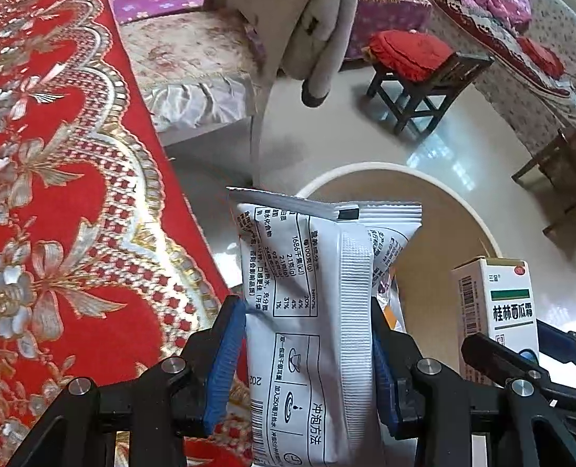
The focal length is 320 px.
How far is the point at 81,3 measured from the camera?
11.59 inches

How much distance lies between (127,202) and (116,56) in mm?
189

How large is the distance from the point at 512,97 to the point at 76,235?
2.213 meters

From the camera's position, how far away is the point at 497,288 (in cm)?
15.5

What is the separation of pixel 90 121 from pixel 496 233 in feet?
4.948

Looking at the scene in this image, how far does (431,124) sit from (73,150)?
1.546 metres

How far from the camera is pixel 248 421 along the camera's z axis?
0.159m

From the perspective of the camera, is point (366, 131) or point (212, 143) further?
point (366, 131)

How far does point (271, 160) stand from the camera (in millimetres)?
1153

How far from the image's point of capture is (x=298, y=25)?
556 mm

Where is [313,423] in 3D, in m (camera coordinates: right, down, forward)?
(0.008, 0.064, 0.095)

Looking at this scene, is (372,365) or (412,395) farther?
(372,365)

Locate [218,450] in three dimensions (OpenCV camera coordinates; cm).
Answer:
(-4.0, 12.1, 14.8)

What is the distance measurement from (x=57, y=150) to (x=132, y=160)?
0.234 ft

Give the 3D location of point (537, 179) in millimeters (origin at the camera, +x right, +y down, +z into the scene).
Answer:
(1489, -318, 1495)

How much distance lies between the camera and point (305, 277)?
0.112m

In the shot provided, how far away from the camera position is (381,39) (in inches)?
43.40

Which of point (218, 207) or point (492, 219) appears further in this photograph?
point (492, 219)

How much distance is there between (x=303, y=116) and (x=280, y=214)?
1.250m

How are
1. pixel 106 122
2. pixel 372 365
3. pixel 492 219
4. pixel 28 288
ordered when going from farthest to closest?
1. pixel 492 219
2. pixel 106 122
3. pixel 28 288
4. pixel 372 365

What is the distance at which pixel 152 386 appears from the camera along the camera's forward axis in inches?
2.70

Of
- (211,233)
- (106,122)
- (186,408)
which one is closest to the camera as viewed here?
(186,408)

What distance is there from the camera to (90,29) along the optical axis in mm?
270
